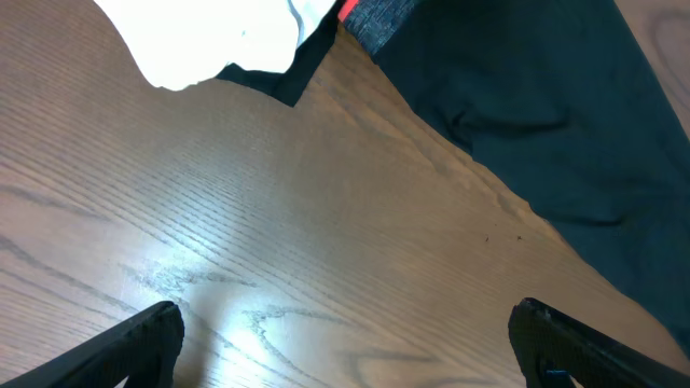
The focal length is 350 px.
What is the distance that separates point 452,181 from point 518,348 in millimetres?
277

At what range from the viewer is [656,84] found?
36.2 centimetres

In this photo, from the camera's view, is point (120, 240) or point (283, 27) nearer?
point (283, 27)

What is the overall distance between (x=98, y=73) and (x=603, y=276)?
55.9 centimetres

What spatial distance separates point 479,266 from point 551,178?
0.120 meters

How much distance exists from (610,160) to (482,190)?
0.484 feet

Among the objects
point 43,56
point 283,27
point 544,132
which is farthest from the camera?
point 544,132

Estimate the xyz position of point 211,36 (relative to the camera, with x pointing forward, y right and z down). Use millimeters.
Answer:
(248, -98, -113)

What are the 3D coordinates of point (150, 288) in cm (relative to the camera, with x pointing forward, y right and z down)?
(32.8, -18.7, 8.9)

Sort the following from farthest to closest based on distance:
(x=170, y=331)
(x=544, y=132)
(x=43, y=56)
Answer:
1. (x=544, y=132)
2. (x=43, y=56)
3. (x=170, y=331)

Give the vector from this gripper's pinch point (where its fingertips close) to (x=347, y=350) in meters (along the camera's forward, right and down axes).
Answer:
(0.278, 0.000, 0.134)

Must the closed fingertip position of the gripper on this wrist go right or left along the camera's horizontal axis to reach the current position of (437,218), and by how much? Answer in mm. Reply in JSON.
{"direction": "right", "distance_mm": 92}

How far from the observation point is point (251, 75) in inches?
10.75

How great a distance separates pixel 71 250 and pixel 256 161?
0.183m

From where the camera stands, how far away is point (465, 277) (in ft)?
1.245

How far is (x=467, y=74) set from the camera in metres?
0.330

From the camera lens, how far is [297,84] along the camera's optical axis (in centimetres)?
30.0

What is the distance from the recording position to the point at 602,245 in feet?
1.287

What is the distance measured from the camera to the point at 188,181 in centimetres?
31.6

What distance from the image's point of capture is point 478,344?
1.308ft

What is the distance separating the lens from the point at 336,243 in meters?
0.349

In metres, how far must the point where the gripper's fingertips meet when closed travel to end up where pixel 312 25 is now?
0.238

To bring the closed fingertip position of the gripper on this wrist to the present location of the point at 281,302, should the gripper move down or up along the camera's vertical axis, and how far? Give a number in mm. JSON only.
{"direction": "down", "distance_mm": 75}

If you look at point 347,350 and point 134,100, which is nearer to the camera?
point 134,100

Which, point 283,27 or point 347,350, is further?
point 347,350

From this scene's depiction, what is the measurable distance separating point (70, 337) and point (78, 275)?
0.063 metres

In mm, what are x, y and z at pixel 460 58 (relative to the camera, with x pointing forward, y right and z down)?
(327, 105, -127)
